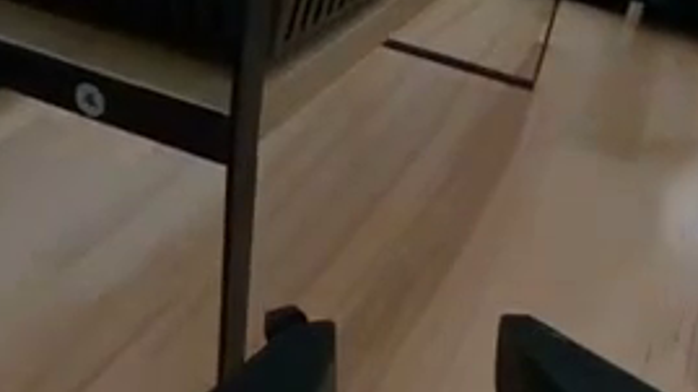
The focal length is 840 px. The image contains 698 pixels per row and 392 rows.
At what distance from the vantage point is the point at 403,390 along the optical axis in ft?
1.012

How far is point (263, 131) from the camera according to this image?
0.184m

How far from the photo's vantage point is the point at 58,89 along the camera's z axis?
0.623 feet

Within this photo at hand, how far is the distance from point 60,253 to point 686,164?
1.155 feet

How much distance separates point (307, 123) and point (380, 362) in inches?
7.80

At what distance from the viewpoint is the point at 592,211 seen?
438 millimetres

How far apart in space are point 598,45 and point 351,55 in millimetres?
461

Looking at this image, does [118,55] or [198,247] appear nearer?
[118,55]

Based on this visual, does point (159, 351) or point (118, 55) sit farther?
point (159, 351)

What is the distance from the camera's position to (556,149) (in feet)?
1.609

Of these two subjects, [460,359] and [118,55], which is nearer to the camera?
[118,55]

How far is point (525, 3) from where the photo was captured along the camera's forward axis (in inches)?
27.67

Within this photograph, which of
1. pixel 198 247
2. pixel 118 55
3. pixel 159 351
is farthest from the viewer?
pixel 198 247

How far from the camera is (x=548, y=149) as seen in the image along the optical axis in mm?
489

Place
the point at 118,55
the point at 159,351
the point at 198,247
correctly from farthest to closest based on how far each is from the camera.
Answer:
the point at 198,247, the point at 159,351, the point at 118,55

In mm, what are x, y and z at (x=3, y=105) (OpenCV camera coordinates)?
(-183, -48, 447)

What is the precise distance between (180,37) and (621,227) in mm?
302

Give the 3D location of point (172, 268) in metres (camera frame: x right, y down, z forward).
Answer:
(-0.075, 0.031, 0.355)

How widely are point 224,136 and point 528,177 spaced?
30.9cm

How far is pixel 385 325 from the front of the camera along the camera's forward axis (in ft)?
1.120

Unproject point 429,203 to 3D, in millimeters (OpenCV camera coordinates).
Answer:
(41, 4, 425)

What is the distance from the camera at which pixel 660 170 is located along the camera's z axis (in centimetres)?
48.7

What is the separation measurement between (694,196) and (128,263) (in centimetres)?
30.7
